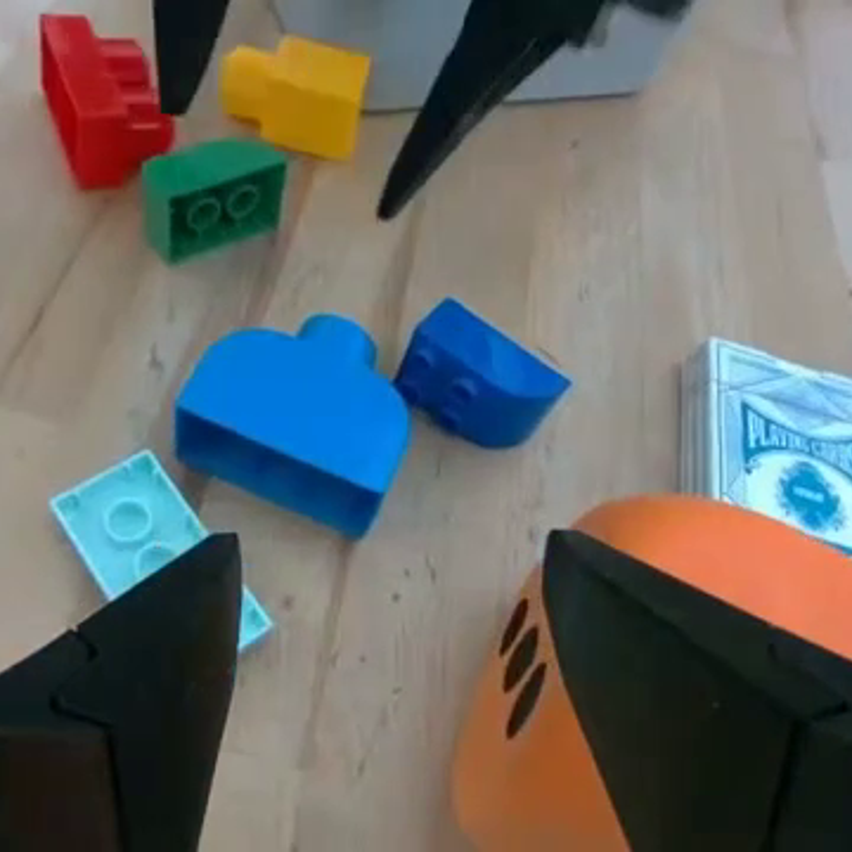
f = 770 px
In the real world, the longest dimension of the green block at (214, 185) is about 5.2 cm.
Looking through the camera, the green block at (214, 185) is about 26.0 cm away.
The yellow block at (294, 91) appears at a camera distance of 30.0 cm.
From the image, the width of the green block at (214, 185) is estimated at 3.6 cm.
